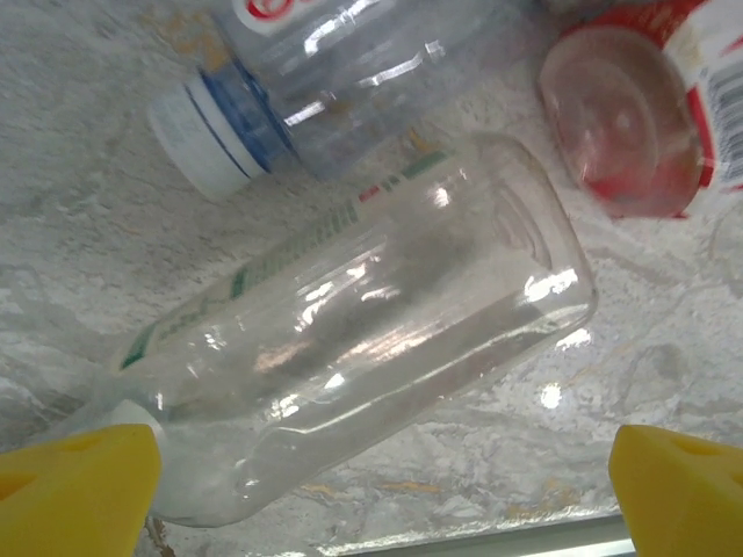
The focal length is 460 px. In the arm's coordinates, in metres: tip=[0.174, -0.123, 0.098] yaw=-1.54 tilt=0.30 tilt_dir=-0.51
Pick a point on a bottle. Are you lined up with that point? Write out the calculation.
Bottle: at (323, 78)
Where the gripper would land: (348, 327)
Offset right in the image ≈ -0.009 m
Offset up in the image ≈ 0.080 m
Image right, in the arm's axes = (cos(yaw), sin(yaw)) = (cos(-1.54), sin(-1.54)) = (0.031, -1.000)
Image up, in the arm's axes = (-sin(yaw), cos(yaw)) = (1.000, 0.031)
Move = offset right · image right + offset up · image up = -0.009 · (0.031, -1.000) + 0.080 · (1.000, 0.031) = (0.080, 0.011) m
Goal = tip + move = (0.174, -0.123) + (0.080, 0.011) = (0.254, -0.112) m
Length of the move = √(0.080² + 0.011²) = 0.081 m
Lined up (within 0.02 m)? 0.081 ≥ 0.02, so no
